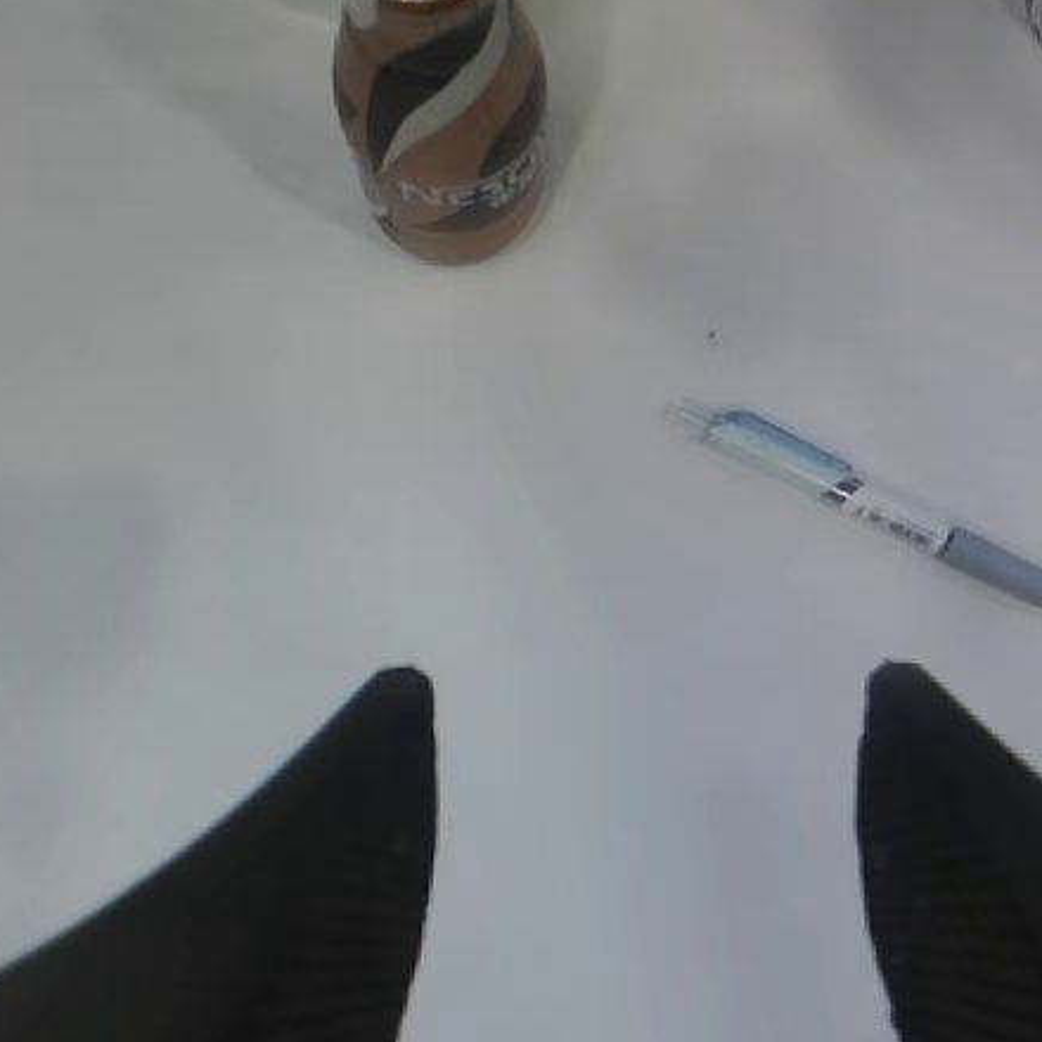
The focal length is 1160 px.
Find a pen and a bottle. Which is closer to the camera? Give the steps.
Pen: at (740, 434), depth ≈ 37.5 cm
Bottle: at (441, 84), depth ≈ 27.7 cm
Comparison: 27.7 < 37.5
Closer: bottle
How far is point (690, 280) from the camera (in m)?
0.39
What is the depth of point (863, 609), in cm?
37.1
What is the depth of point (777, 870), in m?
0.35
